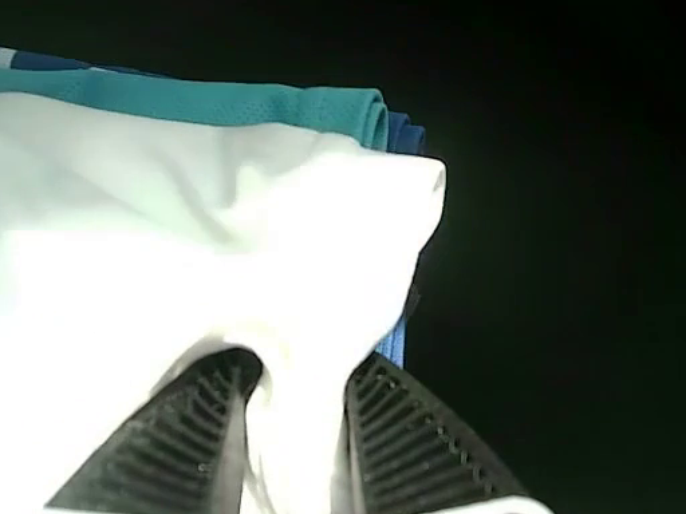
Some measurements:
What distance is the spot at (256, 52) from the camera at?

24.0 cm

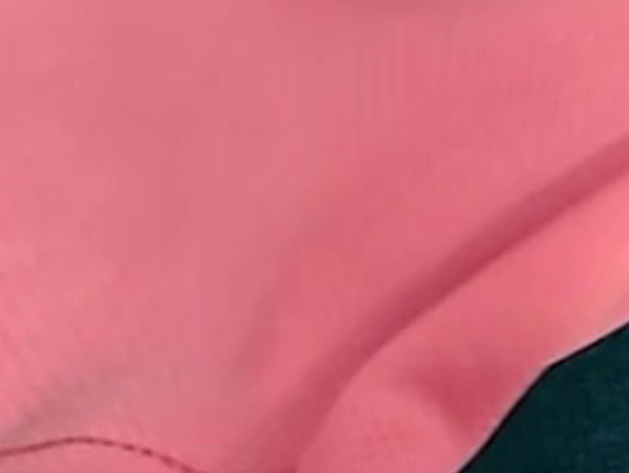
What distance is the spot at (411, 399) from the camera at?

12.1 cm

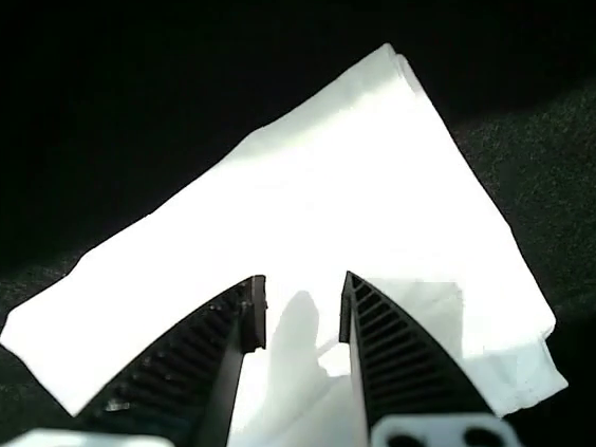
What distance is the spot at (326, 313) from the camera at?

19.2 cm

